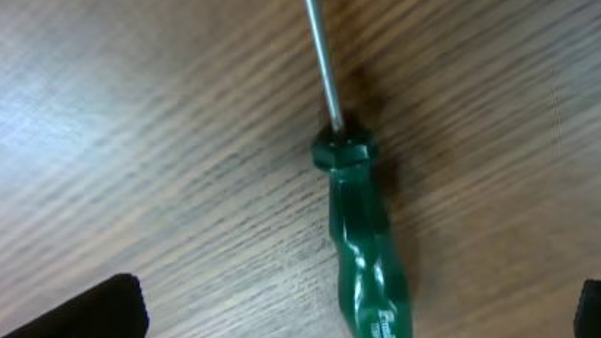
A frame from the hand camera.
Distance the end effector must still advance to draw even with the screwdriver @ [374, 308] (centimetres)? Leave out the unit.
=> 2
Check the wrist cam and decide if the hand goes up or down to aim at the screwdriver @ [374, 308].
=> down
